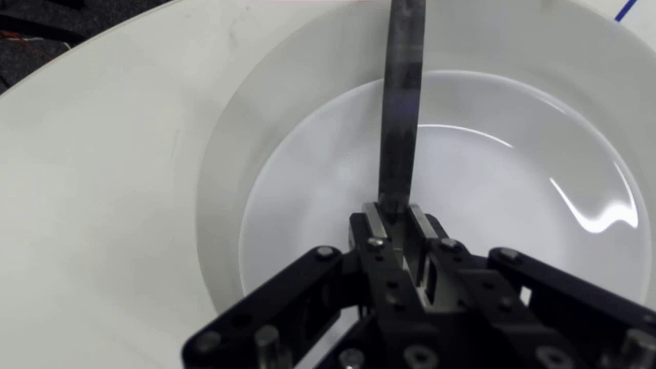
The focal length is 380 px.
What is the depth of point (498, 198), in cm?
18.8
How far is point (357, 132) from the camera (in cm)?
18.7
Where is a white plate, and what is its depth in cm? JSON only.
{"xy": [225, 179], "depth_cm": 19.9}
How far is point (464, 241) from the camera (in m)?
0.195
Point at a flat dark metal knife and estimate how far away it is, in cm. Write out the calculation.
Position in the image: (402, 102)
Edge pixels: (382, 109), (419, 112)
Apparent size = sqrt((419 - 382)^2 + (112 - 109)^2) = 37 px
Actual size: about 1.5 cm
Depth = focal length * actual size / apparent size = 380 * 1.5 / 37 = 15.4 cm
